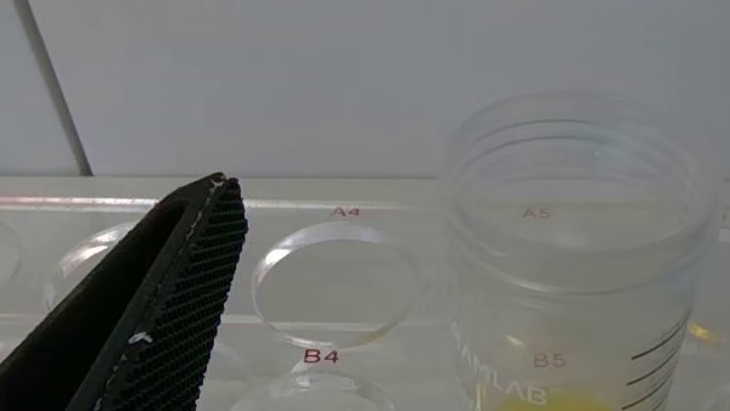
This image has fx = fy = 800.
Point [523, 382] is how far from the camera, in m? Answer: about 0.088 meters
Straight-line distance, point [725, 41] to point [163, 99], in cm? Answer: about 18.2 centimeters
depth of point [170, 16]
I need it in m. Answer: about 0.252 meters
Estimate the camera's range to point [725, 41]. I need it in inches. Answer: about 9.3 inches
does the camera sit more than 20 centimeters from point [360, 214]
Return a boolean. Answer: true
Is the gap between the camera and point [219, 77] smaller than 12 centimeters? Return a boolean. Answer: false
